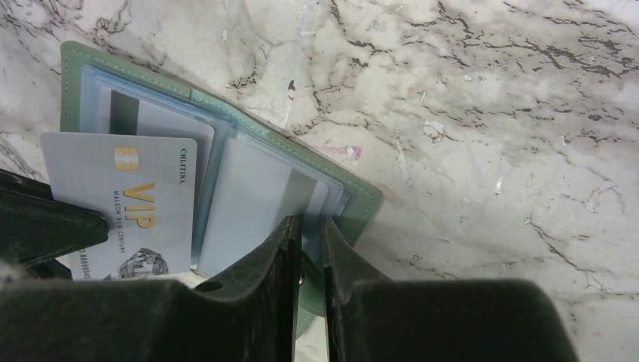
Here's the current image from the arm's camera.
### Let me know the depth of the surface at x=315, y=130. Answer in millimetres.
143 millimetres

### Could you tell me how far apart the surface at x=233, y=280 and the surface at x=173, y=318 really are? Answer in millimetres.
45 millimetres

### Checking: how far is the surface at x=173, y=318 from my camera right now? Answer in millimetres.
34 millimetres

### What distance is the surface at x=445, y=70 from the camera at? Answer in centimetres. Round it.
12 centimetres

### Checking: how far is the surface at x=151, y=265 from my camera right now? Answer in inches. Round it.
7 inches

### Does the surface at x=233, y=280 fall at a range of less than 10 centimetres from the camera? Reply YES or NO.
YES

